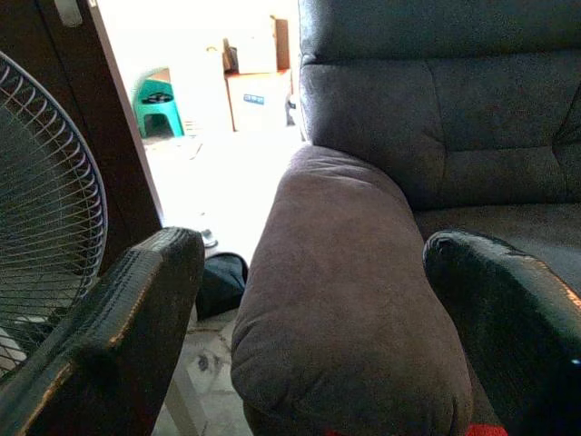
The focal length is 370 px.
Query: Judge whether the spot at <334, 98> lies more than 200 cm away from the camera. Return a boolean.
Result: false
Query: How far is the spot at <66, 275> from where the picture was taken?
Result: about 36.6 cm
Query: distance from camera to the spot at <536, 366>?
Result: about 6.2 cm
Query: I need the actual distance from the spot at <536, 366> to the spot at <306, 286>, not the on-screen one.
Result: about 37.2 cm
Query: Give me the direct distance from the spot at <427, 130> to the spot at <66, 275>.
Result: about 69.8 cm
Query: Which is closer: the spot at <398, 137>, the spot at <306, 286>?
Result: the spot at <306, 286>
